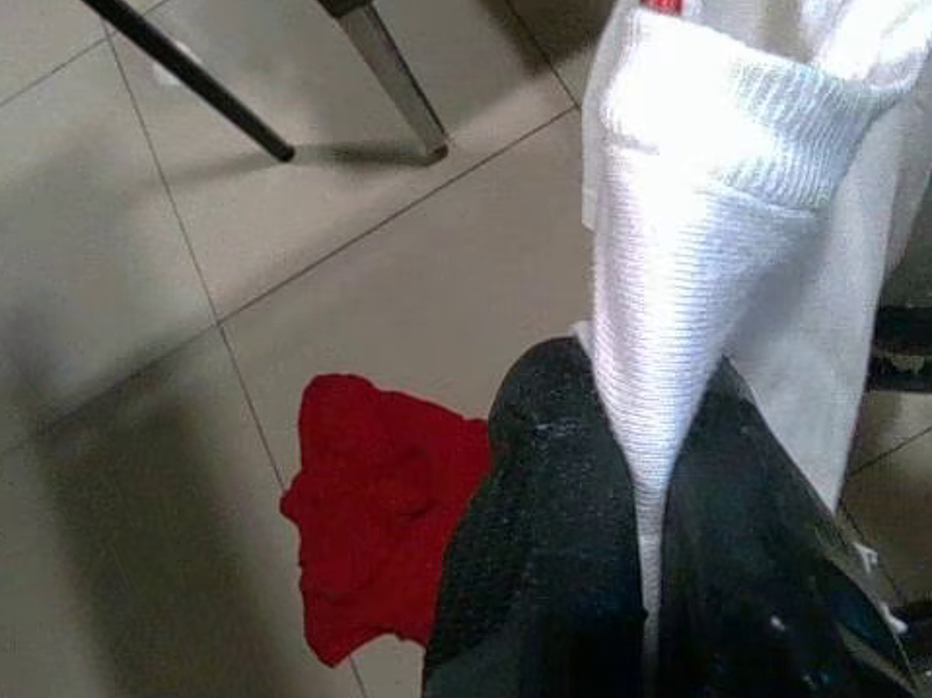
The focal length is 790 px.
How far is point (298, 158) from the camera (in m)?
1.07
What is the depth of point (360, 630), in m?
0.90
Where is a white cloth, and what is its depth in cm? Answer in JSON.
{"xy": [759, 137], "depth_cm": 6.0}
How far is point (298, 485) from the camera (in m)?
0.95
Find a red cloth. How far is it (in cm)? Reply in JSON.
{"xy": [392, 465], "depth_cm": 93.6}
